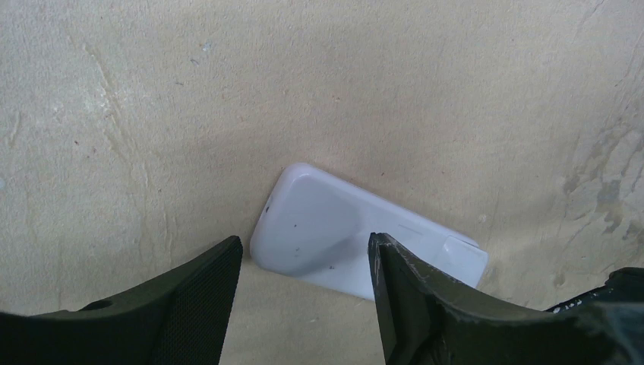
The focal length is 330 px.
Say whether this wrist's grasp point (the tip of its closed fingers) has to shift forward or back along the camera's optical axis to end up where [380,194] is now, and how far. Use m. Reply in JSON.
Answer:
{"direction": "forward", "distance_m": 0.035}

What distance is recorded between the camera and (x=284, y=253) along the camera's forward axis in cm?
15.3

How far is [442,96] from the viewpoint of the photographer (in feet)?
0.594

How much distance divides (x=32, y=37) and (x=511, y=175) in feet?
0.826

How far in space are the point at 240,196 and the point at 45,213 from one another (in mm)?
79

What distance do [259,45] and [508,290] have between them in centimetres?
23.7

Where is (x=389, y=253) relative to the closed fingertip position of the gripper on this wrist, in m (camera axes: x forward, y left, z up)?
(-0.021, -0.032, -0.002)

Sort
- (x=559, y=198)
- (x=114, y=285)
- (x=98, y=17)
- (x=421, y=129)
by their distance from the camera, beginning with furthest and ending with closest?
(x=559, y=198) > (x=421, y=129) > (x=114, y=285) > (x=98, y=17)

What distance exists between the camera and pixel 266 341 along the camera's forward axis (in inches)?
7.24

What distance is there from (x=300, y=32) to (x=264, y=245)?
9.9 centimetres

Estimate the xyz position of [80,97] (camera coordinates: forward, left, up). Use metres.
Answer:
(0.128, 0.098, 0.035)

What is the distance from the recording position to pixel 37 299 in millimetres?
141

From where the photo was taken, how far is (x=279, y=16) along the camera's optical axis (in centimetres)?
14.4

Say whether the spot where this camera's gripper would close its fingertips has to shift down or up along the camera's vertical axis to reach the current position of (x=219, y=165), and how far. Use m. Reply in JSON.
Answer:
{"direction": "up", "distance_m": 0.034}

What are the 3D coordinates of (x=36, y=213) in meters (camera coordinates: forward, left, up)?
(0.133, 0.120, -0.011)

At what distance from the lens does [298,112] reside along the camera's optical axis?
15.7 centimetres

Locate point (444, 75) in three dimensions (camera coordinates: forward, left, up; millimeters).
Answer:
(178, -64, 60)

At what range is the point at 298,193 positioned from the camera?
14.8 cm

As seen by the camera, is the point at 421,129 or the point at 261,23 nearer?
the point at 261,23

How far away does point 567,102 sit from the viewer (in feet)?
0.696

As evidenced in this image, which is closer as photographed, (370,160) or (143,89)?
(143,89)

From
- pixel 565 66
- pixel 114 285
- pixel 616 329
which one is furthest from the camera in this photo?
pixel 565 66

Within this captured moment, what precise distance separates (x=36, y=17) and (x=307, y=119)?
0.109 meters

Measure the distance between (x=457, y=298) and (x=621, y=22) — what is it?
0.804ft

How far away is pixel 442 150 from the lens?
190 millimetres

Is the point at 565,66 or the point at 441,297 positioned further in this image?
the point at 565,66

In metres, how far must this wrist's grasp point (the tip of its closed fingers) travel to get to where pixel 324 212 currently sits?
0.015
